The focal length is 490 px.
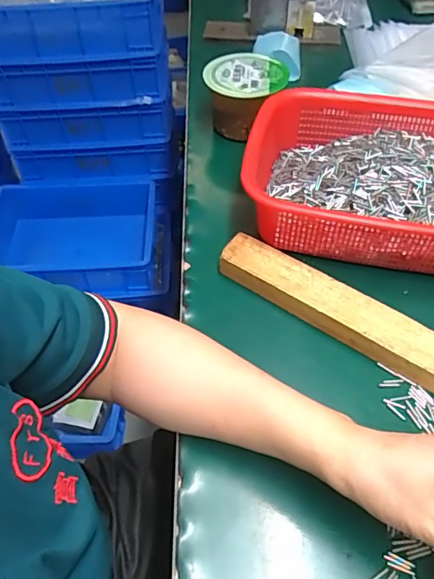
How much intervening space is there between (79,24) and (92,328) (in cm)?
87.0

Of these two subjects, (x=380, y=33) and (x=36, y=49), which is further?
(x=36, y=49)

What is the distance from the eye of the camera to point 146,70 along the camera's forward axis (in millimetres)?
1080

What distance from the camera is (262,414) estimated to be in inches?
12.35

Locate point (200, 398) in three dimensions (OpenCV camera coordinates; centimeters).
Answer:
(-1.1, 7.6, 33.7)

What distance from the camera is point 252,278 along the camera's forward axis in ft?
1.473

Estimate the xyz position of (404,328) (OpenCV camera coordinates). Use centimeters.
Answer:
(15.6, 3.3, 40.9)

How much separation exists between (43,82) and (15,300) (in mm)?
942

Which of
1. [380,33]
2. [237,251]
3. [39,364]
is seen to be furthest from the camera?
[380,33]

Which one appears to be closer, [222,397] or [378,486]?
[378,486]

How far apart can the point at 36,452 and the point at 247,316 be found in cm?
23.3

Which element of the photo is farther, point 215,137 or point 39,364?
point 215,137

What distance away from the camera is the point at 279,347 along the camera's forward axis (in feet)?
1.407

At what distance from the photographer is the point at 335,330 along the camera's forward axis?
422mm

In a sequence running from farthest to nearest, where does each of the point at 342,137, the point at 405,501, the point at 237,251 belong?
1. the point at 342,137
2. the point at 237,251
3. the point at 405,501

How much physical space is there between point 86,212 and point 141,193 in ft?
0.514

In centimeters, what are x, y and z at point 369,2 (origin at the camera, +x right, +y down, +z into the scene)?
(24.3, -45.4, 81.2)

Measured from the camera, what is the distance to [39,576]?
22.7cm

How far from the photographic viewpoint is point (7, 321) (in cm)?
28.7

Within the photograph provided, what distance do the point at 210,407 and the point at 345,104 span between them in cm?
39.2

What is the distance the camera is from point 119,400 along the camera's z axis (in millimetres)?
371

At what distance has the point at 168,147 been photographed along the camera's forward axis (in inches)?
48.92

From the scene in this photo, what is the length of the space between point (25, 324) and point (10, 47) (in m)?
0.947
